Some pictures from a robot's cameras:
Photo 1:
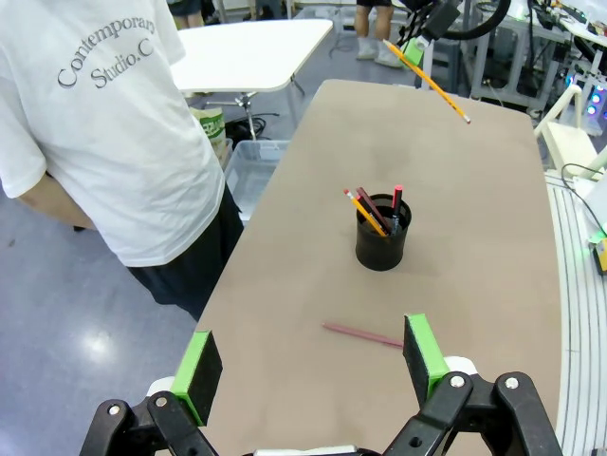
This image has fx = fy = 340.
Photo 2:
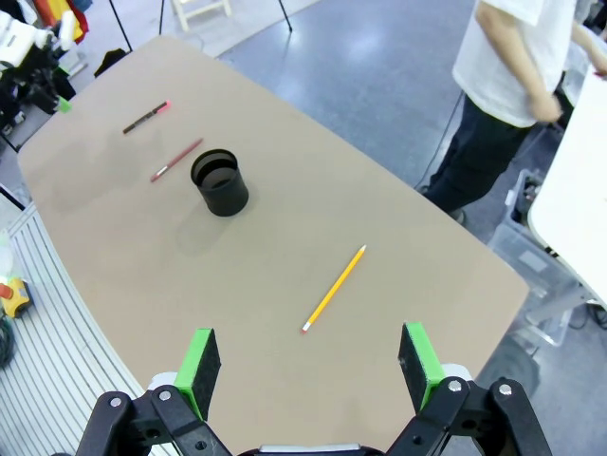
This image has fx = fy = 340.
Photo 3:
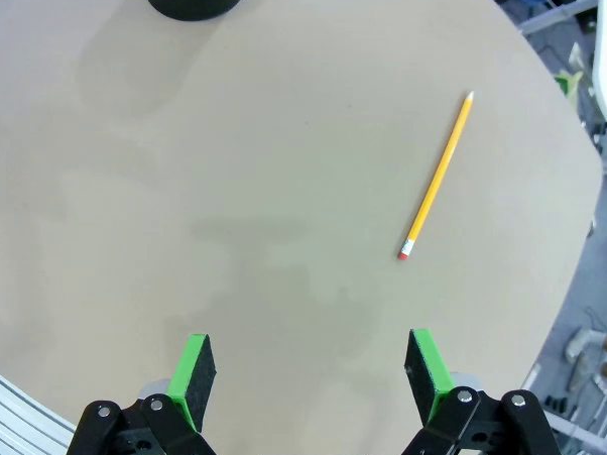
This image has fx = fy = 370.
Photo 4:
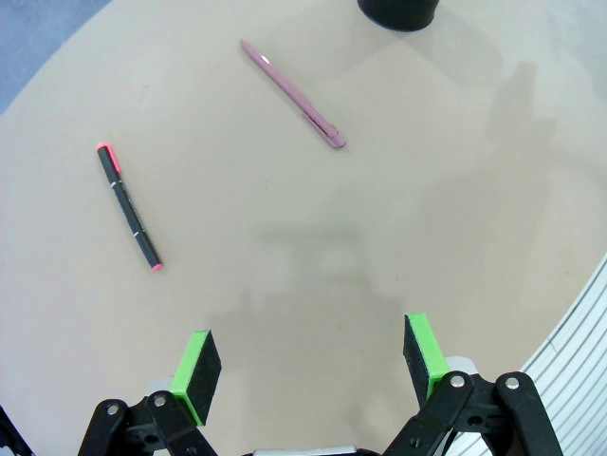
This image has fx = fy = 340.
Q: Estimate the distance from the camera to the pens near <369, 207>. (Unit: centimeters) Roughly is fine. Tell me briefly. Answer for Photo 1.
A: Approximately 52cm.
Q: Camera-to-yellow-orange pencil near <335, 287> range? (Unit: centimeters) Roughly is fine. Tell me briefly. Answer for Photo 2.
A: Close to 56cm.
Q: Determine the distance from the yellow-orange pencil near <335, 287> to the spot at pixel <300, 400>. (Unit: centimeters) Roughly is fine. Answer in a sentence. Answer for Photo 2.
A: It's about 19cm.
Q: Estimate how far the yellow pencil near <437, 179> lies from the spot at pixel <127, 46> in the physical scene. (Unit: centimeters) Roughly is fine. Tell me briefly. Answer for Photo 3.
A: Estimated: 28cm.
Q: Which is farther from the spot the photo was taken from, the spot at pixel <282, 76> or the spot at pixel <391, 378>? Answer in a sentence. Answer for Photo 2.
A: The spot at pixel <282, 76> lies farther out.
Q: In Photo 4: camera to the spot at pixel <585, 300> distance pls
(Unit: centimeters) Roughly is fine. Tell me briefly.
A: Roughly 27cm.
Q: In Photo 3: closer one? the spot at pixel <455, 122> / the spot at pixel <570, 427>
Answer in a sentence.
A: The spot at pixel <455, 122> is nearer the lens.
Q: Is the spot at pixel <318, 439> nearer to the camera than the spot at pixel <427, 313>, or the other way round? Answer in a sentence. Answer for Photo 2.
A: It's the spot at pixel <318, 439>.
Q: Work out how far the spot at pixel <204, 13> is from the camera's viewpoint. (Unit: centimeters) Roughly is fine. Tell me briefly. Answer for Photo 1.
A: Estimated at 229cm.
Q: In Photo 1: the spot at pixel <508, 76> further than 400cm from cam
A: no
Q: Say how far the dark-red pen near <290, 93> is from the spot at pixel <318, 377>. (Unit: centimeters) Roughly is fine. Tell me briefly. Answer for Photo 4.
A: 25cm or so.
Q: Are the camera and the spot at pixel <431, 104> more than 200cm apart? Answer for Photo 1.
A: no
